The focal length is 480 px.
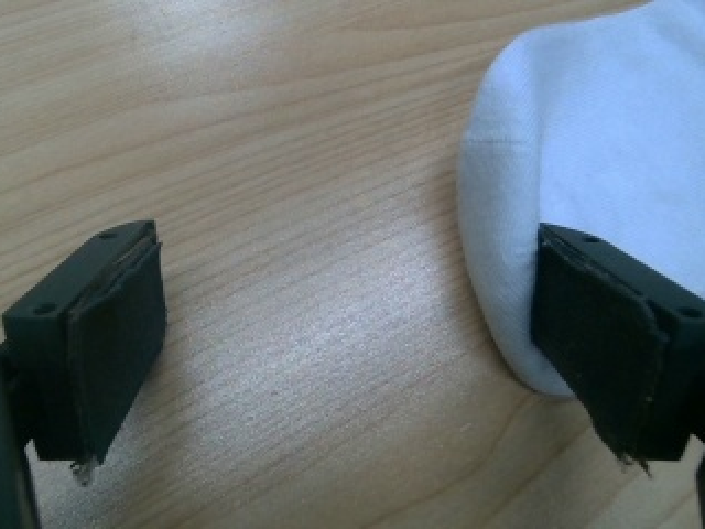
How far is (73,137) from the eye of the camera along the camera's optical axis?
11.4cm

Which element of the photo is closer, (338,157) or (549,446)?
(549,446)

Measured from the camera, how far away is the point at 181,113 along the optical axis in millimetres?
121

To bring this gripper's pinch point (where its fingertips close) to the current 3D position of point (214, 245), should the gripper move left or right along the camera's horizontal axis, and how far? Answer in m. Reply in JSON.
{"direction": "left", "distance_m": 0.031}

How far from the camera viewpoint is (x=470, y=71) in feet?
0.449

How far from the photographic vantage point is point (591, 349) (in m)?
0.077

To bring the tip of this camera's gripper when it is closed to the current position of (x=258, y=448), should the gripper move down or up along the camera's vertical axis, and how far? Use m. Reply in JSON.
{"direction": "down", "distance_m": 0.033}

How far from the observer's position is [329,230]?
0.366 feet

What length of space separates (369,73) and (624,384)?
0.099m

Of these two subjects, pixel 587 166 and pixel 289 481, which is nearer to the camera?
pixel 289 481

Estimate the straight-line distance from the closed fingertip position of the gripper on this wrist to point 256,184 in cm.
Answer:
3.2

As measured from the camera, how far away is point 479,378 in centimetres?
10.1

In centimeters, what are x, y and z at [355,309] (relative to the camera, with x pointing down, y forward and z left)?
(1.0, 10.4, 0.0)

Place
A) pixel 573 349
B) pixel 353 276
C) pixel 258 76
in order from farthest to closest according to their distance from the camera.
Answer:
pixel 258 76
pixel 353 276
pixel 573 349

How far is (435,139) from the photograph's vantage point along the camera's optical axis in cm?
12.6

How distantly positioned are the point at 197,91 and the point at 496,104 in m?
0.077

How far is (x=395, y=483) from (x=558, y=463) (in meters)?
0.032

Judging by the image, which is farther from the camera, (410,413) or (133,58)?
(133,58)

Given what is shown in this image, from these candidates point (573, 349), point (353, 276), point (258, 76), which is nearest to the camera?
point (573, 349)

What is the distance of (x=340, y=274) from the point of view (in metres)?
0.107

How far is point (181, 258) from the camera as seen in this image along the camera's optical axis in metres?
0.104

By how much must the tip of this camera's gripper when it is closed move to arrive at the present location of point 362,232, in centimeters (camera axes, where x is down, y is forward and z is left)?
(-0.9, 0.0, -0.2)

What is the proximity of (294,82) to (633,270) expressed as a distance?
9.3cm

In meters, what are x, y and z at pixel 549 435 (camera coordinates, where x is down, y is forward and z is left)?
(0.034, 0.098, -0.039)

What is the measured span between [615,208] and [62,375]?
113 mm

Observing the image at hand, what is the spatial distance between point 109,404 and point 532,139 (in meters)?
0.086

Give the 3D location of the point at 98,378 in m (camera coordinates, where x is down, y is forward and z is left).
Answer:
(0.016, 0.065, 0.036)
